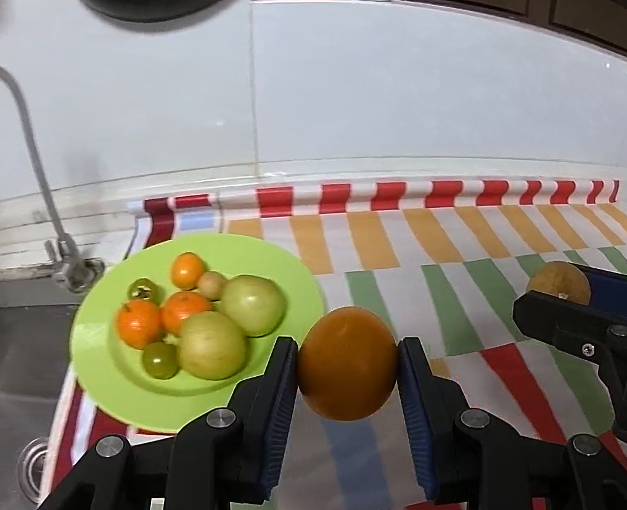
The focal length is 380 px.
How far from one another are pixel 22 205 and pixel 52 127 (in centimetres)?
12.3

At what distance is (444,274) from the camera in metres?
0.36

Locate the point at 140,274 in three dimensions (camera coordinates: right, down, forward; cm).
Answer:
(-16.9, 1.9, 34.3)

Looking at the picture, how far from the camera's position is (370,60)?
0.37 meters

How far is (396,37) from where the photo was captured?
0.35 meters

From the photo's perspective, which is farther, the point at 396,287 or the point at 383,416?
the point at 396,287

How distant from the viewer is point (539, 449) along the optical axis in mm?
63

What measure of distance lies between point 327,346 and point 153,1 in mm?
351

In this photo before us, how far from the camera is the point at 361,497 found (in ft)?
0.64

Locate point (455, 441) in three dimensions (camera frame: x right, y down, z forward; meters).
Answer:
(0.029, 0.040, 0.069)

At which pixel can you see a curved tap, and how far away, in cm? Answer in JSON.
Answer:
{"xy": [34, 151], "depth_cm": 27.9}

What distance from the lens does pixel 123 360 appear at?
0.880ft

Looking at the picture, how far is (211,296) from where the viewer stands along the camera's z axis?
315 mm

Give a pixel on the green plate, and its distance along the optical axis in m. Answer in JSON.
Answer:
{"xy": [105, 388], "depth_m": 0.236}

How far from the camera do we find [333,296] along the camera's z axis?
0.34 meters

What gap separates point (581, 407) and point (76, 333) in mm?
419

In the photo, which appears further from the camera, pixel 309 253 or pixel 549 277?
pixel 309 253

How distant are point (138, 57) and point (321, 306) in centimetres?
31.7

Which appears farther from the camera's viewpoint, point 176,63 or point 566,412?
point 176,63
